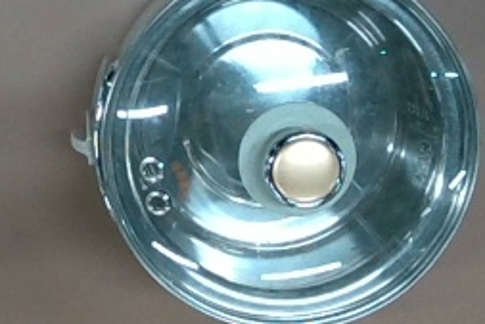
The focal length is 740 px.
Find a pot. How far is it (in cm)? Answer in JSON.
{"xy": [286, 167], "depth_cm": 41.3}
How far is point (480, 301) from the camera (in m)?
0.612
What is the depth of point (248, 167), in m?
0.434
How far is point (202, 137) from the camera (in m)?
0.558
